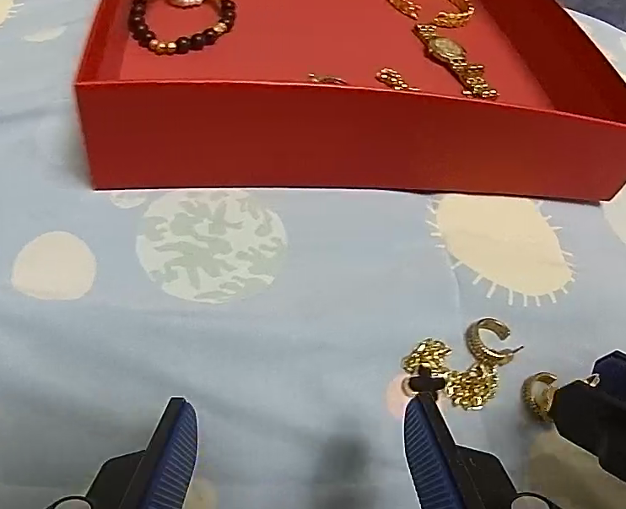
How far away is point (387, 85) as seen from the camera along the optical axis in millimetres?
255

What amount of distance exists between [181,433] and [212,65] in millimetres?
187

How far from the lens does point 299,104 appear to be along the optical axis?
6.55 inches

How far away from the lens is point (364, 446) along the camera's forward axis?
14.9cm

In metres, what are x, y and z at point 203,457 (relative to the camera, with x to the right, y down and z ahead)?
(-0.031, 0.057, 0.137)

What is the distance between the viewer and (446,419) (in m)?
0.159

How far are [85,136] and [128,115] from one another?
0.018 m

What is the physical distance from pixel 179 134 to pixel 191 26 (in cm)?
12.2

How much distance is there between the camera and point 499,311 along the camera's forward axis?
18.7 cm

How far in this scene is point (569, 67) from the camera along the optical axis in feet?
0.843

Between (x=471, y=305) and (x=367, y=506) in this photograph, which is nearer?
(x=367, y=506)

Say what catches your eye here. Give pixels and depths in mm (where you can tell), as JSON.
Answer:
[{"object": "red box", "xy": [360, 145], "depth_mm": 187}, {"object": "gold watch", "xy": [457, 56], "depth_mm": 274}, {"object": "black clover", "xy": [424, 381]}, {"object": "gold hoop earring", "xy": [491, 339]}, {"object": "dark beaded bracelet", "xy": [183, 18]}]

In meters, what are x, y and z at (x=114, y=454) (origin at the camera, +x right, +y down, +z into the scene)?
(-0.056, 0.055, 0.131)

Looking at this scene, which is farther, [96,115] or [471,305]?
[471,305]

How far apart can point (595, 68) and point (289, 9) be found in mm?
174

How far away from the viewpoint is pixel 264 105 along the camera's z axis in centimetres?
16.4

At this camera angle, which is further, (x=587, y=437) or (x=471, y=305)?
(x=471, y=305)

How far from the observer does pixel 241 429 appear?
14.4 cm
